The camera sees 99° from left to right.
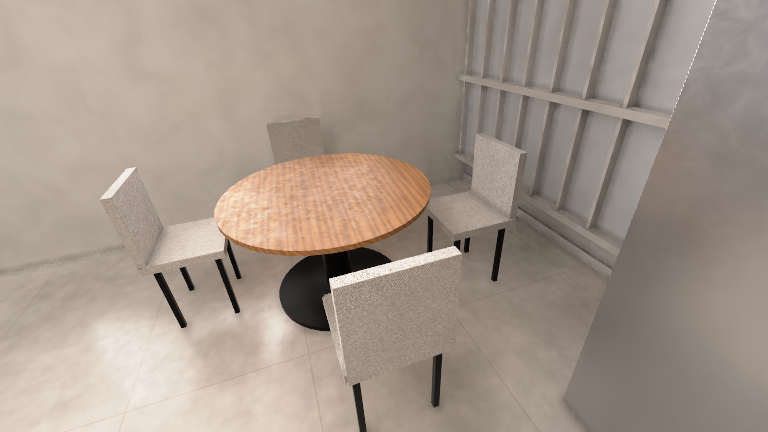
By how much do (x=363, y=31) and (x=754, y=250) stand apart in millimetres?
2741

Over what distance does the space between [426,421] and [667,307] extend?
1.072 meters

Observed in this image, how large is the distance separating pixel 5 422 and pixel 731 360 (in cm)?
293.6

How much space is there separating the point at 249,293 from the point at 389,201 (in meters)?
1.263

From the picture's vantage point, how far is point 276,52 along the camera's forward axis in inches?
102.46

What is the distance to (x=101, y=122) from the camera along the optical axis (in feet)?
7.991

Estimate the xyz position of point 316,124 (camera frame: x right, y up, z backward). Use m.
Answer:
(-0.570, 0.772, -2.791)

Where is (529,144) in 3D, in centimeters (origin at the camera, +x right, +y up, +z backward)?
(114.9, 56.5, -261.3)

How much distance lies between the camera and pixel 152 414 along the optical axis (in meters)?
1.610

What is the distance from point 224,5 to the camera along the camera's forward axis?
2.362m

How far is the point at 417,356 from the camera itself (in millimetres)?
1251

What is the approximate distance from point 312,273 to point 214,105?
155.3 centimetres

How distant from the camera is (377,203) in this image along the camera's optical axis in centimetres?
178.7

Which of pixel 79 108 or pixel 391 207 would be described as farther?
pixel 79 108

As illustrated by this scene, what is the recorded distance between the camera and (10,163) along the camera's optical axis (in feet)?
7.772

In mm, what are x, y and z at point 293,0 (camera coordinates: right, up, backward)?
(-680, 1618, -2484)

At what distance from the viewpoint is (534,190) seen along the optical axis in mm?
2615

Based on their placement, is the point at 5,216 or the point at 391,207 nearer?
the point at 391,207

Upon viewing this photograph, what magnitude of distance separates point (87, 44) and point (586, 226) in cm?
354.6

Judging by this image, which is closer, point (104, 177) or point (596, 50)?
point (596, 50)

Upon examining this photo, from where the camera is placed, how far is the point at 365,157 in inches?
94.91

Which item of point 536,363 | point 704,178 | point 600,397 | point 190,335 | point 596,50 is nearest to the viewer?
point 704,178

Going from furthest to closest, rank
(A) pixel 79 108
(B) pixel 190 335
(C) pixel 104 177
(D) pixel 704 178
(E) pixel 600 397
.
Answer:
(C) pixel 104 177 > (A) pixel 79 108 > (B) pixel 190 335 > (E) pixel 600 397 > (D) pixel 704 178
